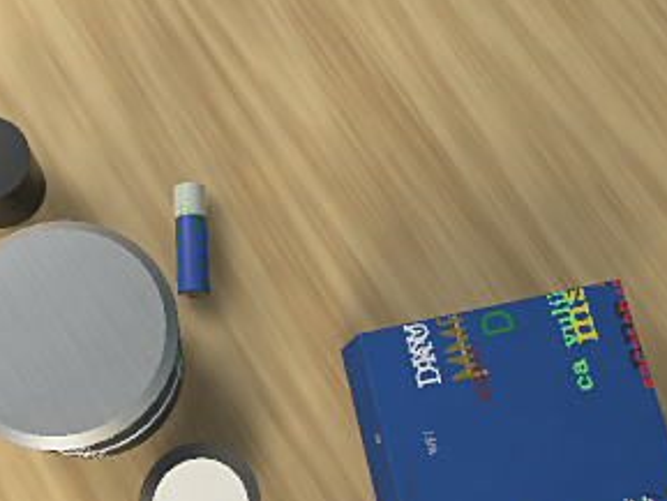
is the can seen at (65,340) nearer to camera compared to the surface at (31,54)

yes

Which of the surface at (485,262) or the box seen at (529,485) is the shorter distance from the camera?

the box seen at (529,485)

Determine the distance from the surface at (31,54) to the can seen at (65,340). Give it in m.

approximately 0.194 meters

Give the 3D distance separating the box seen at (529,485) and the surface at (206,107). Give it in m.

approximately 0.223 meters

